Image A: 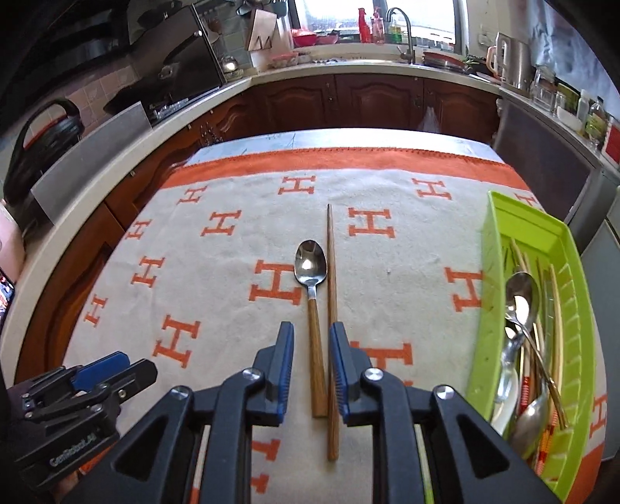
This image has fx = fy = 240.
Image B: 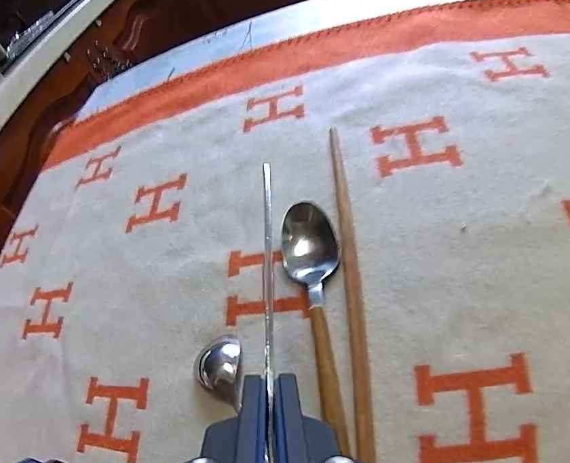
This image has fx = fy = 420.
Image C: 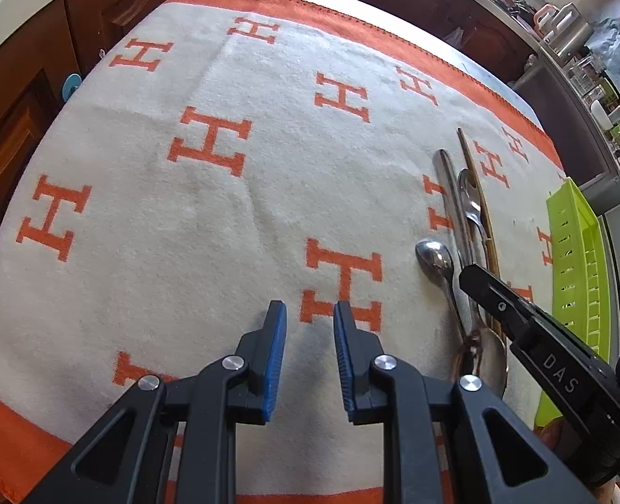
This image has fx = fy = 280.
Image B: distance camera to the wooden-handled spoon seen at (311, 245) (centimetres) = 20
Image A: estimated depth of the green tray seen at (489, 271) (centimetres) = 16
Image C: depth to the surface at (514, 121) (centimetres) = 32
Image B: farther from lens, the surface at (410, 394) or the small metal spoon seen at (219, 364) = small metal spoon seen at (219, 364)
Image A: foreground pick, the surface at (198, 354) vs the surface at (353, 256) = surface at (198, 354)
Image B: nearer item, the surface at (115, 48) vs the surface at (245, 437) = surface at (245, 437)
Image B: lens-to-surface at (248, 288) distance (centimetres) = 21
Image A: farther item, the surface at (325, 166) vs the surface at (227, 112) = surface at (227, 112)
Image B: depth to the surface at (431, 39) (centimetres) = 29
